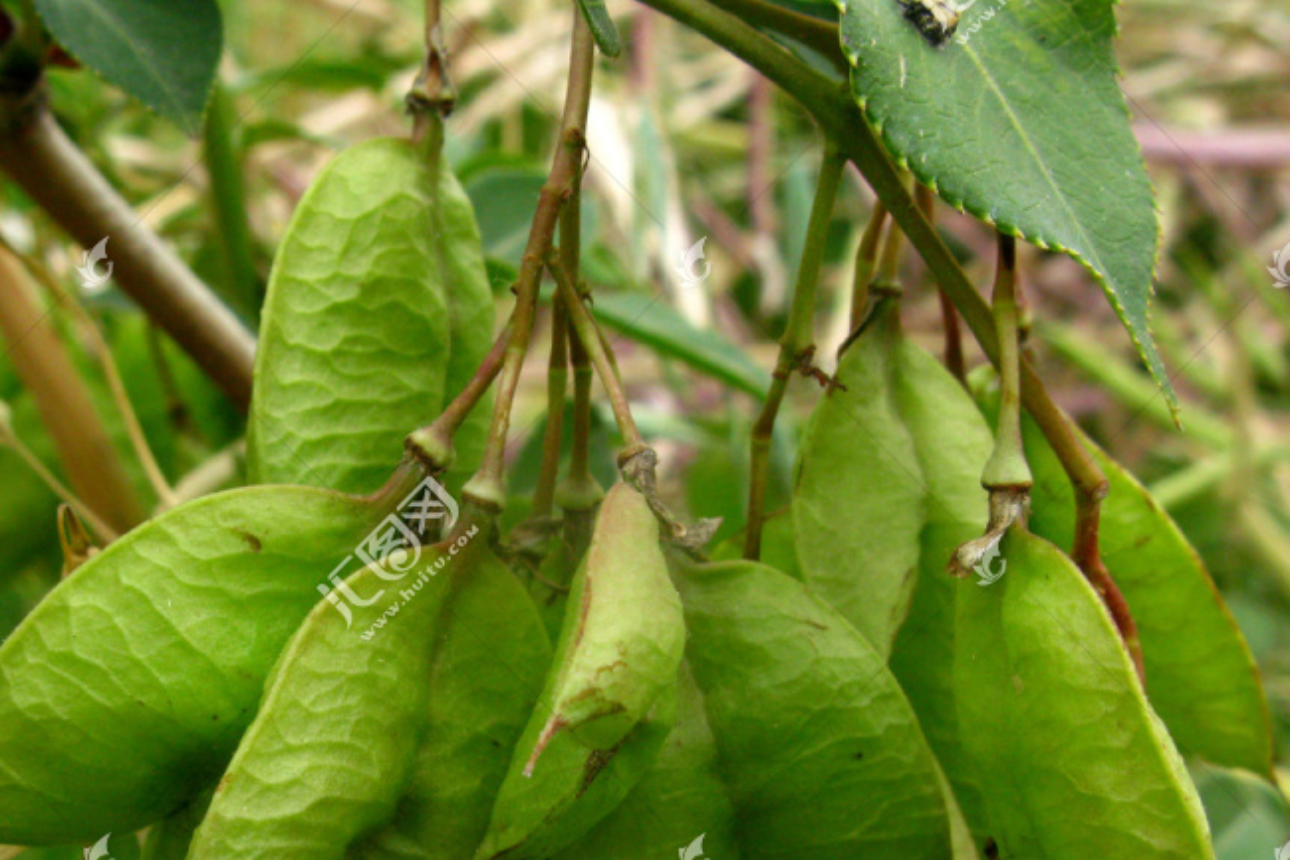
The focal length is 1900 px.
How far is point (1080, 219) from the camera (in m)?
0.096
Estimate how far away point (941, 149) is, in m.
0.094
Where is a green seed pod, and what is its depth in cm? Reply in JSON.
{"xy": [463, 803], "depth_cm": 9.5}
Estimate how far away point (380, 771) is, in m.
0.093
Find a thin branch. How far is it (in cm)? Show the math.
Pixel: (540, 251)
Edges: (485, 501), (588, 24)
Span in pixels = √((588 - 485)² + (501 - 24)²) = 488 px
Physical span ≈ 2.6 cm
Distance from the camera = focal length · physical span / span in pixels = 1900 · 2.6 / 488 = 10.1 cm
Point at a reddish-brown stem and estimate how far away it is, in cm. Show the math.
Pixel: (1082, 503)
Edges: (1027, 356), (1142, 674)
Span in pixels = √((1142 - 1027)² + (674 - 356)²) = 338 px
Physical span ≈ 1.7 cm
Distance from the camera = focal length · physical span / span in pixels = 1900 · 1.7 / 338 = 9.6 cm
